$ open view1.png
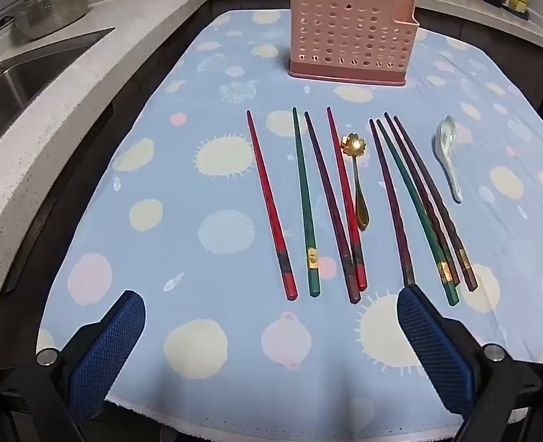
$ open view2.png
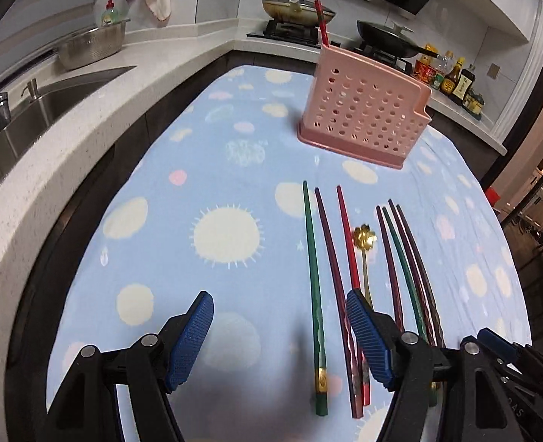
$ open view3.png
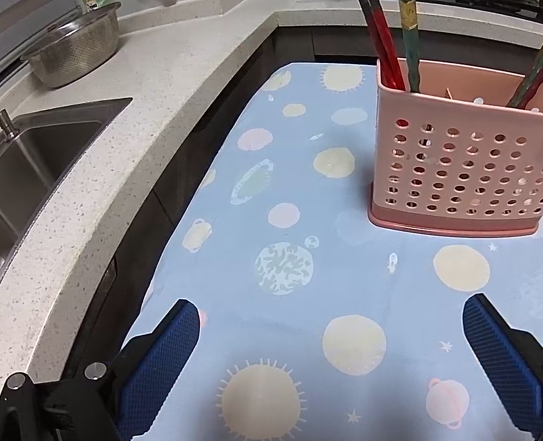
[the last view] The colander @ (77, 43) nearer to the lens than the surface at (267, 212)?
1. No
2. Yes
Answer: 1. No
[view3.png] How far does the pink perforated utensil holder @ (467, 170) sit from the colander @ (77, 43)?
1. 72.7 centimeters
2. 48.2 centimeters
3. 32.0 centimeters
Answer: 1. 72.7 centimeters
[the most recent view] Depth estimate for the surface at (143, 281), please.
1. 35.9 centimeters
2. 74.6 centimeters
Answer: 1. 35.9 centimeters
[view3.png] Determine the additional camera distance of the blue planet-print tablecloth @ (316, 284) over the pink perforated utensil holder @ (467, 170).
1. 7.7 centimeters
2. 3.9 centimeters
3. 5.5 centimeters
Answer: 3. 5.5 centimeters
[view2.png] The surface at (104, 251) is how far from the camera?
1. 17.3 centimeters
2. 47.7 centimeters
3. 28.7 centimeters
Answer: 1. 17.3 centimeters
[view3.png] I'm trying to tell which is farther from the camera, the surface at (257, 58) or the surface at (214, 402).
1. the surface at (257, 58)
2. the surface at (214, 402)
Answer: 1. the surface at (257, 58)
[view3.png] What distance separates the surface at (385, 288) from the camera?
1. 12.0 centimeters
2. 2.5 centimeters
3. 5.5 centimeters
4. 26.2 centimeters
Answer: 4. 26.2 centimeters
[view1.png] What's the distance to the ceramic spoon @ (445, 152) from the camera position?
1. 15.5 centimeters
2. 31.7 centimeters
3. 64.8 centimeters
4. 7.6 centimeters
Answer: 2. 31.7 centimeters
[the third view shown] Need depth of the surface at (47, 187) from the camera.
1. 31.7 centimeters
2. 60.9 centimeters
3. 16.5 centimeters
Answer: 2. 60.9 centimeters
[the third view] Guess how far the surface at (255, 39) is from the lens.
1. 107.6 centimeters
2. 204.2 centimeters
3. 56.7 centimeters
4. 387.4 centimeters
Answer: 3. 56.7 centimeters
